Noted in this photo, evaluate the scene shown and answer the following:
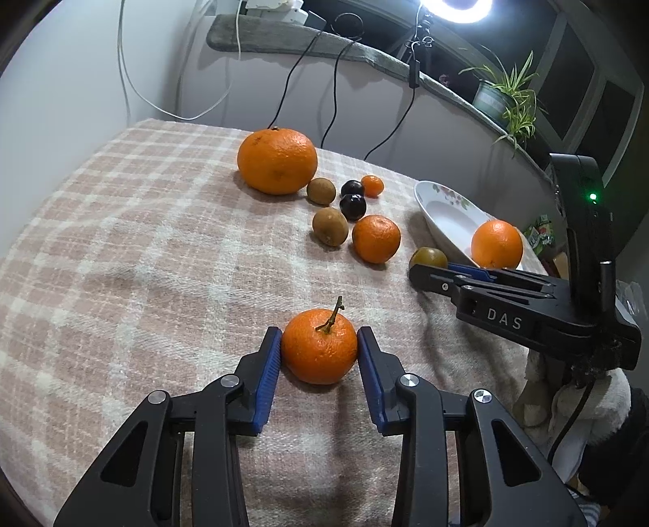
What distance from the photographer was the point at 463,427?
61 mm

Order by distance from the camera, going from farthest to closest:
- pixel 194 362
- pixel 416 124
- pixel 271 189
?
pixel 416 124, pixel 271 189, pixel 194 362

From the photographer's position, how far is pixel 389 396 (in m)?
0.073

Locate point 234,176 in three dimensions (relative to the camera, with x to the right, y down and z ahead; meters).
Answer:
(-0.082, -0.089, 0.218)

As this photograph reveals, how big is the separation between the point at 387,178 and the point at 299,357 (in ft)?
1.021

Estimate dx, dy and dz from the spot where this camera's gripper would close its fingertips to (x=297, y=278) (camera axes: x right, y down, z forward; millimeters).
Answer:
(-14, -29, 29)

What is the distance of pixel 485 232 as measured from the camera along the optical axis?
0.223m

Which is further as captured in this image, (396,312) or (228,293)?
(396,312)

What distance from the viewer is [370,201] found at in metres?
0.270

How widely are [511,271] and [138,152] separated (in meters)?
0.382

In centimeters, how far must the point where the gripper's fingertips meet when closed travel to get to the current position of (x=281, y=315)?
2.4

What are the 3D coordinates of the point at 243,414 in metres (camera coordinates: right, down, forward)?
(-0.024, 0.045, 0.066)

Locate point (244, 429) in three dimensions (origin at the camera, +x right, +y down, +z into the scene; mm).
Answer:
(-23, 49, 63)

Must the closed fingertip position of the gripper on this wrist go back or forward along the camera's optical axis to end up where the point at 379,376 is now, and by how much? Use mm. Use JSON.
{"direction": "back", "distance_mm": 48}

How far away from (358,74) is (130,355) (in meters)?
0.546

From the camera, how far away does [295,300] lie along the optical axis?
147 millimetres

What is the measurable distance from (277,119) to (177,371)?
1.656ft

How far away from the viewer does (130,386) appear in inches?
3.18

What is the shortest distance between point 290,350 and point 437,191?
0.975 feet

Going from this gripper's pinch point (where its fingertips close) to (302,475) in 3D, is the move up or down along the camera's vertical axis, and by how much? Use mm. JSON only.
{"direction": "down", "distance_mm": 55}

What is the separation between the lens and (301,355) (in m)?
0.104

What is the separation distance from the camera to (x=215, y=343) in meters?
0.113

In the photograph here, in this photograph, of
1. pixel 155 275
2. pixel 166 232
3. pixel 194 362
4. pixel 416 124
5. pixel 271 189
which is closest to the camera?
pixel 194 362

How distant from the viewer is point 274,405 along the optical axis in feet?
0.336

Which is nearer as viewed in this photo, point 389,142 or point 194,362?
point 194,362

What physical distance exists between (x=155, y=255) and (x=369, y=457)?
0.166 metres
